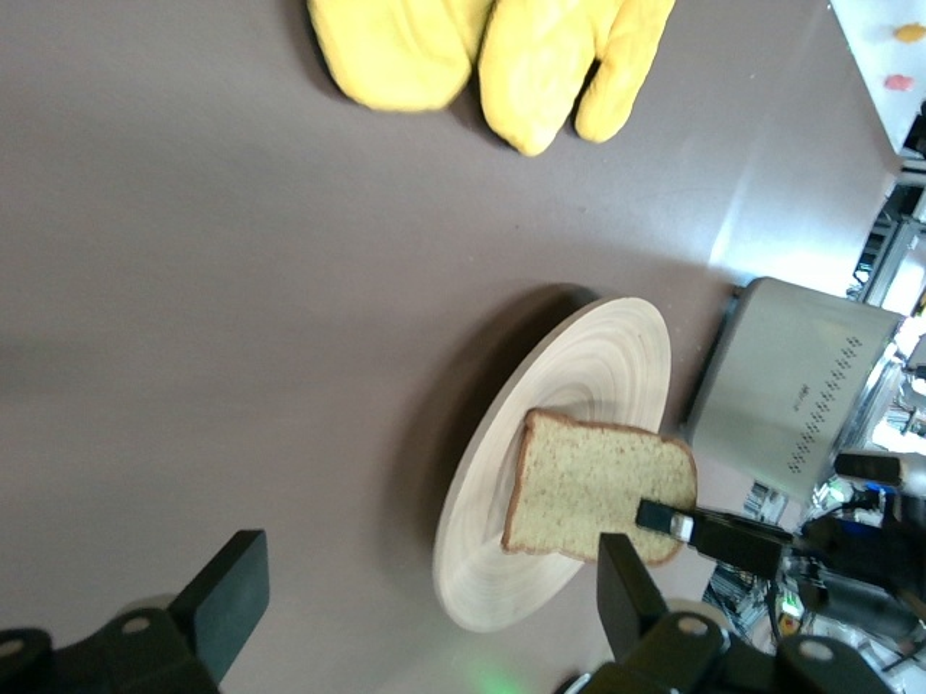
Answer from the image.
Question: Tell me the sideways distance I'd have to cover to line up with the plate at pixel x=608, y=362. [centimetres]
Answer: 12.9 cm to the right.

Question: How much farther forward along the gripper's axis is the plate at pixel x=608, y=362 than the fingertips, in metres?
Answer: 0.314 m.

